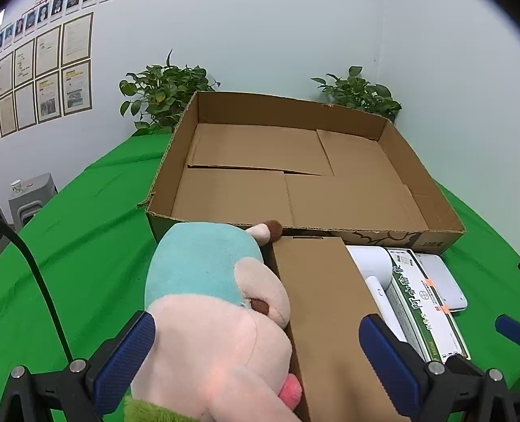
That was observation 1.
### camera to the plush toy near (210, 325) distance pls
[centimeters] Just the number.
10.4

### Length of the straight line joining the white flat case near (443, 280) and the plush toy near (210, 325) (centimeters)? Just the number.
27.5

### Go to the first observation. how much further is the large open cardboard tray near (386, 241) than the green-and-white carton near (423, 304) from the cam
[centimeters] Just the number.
6.7

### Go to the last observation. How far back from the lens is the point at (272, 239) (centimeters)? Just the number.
20.6

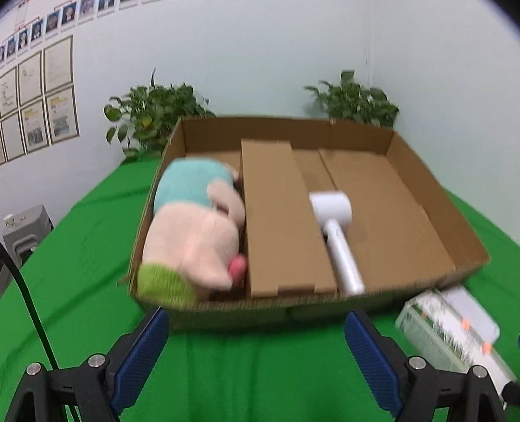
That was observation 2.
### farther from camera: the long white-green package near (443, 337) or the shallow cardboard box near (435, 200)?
shallow cardboard box

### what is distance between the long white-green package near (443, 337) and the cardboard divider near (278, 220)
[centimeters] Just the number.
21.2

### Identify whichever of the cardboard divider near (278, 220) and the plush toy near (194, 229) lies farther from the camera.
cardboard divider

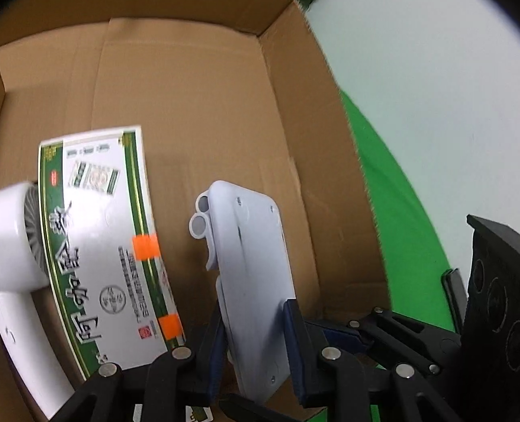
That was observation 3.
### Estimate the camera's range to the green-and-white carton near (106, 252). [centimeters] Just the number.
11.7

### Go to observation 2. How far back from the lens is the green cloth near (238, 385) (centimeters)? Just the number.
17.1

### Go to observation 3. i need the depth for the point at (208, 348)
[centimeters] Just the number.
8.5

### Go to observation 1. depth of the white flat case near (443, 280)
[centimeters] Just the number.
22.7

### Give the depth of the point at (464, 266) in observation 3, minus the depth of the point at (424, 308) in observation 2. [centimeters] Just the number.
17.6

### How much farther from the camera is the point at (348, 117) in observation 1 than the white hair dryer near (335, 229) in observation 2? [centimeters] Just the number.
15.0

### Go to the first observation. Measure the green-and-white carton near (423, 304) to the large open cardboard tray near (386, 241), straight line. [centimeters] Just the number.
8.8

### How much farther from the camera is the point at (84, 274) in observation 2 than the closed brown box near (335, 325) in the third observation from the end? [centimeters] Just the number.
14.6

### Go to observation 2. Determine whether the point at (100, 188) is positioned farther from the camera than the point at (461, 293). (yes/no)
Yes.

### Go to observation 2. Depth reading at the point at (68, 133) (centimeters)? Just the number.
111.2

